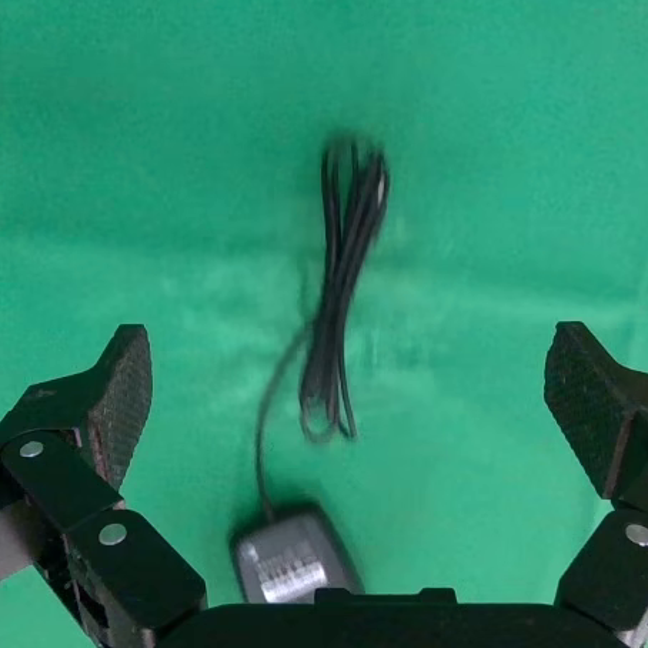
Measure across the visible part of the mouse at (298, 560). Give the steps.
Real size ≈ 5.0 cm
Endpoints: (238, 578), (341, 548)
Apparent size = √((341 − 238)² + (578 − 548)²) = 107 px
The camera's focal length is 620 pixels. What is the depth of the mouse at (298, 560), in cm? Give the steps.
Distance from the camera = focal length × real size ÷ apparent size = 620 × 5.0 ÷ 107 = 29.0 cm
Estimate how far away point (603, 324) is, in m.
0.322
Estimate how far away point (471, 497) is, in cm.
32.4
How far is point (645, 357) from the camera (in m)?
0.331
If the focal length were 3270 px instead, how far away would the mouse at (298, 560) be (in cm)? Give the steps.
Distance from the camera = focal length × real size ÷ apparent size = 3270 × 5.0 ÷ 107 = 152.8 cm
